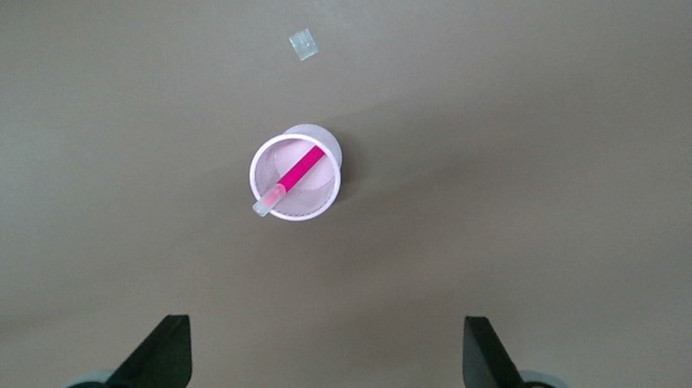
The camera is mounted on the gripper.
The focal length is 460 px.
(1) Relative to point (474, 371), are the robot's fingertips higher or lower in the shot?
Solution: The robot's fingertips are higher in the shot.
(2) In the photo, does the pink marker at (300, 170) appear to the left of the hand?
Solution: yes
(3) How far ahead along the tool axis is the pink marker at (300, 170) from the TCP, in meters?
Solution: Around 0.324 meters to go.
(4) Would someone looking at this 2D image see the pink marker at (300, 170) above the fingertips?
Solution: Yes.
